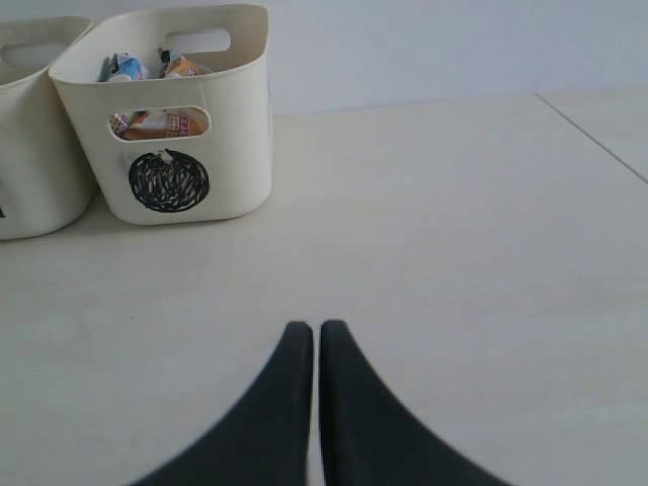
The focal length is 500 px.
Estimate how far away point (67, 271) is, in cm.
42.4
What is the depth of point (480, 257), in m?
0.409
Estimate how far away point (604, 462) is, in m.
0.268
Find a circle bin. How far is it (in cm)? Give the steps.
Position in the image: (213, 174)
Edge pixels: (72, 122), (269, 109)
Size in the image = √((269 - 72)² + (122 - 109)²) = 197 px
Physical size ≈ 16.2 cm
Depth = focal length · physical size / size in the image = 500 · 16.2 / 197 = 41.1 cm
